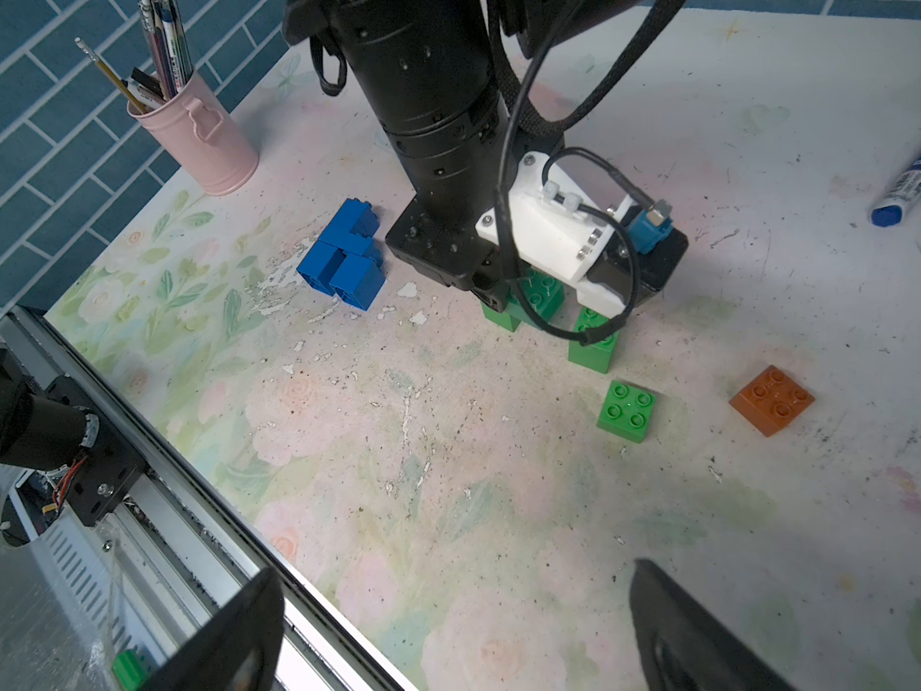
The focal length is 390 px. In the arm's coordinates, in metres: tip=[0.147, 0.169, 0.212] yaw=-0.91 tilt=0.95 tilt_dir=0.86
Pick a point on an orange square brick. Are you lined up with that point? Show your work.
Orange square brick: pixel (772, 399)
Going straight down, the gripper lands at: (524, 571)
Error right in the picture ≈ 0.172 m
Error up in the picture ≈ 0.097 m
Picture right, in the arm's axes = (cos(yaw), sin(yaw)) = (cos(-0.91), sin(-0.91)) = (0.614, -0.790)
Picture up, in the arm's axes = (-sin(yaw), cos(yaw)) = (0.790, 0.614)
Move = error right · picture right + error up · picture up = 0.172 · (0.614, -0.790) + 0.097 · (0.790, 0.614) = (0.182, -0.076) m
New position = tip + move = (0.147, 0.169) + (0.182, -0.076) = (0.329, 0.093) m
Distance to move = √(0.182² + (-0.076)²) = 0.197 m
Lined up (within 0.02 m)? 0.197 ≥ 0.02, so no
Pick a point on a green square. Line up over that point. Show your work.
Green square: pixel (627, 406)
Going straight down, the gripper lands at: (524, 571)
Error right in the picture ≈ 0.082 m
Error up in the picture ≈ 0.099 m
Picture right, in the arm's axes = (cos(yaw), sin(yaw)) = (cos(-0.91), sin(-0.91)) = (0.614, -0.790)
Picture up, in the arm's axes = (-sin(yaw), cos(yaw)) = (0.790, 0.614)
Move = error right · picture right + error up · picture up = 0.082 · (0.614, -0.790) + 0.099 · (0.790, 0.614) = (0.129, -0.004) m
New position = tip + move = (0.147, 0.169) + (0.129, -0.004) = (0.276, 0.165) m
Distance to move = √(0.129² + (-0.004)²) = 0.129 m
Lined up to begin with (within 0.02 m)? 0.129 ≥ 0.02, so no
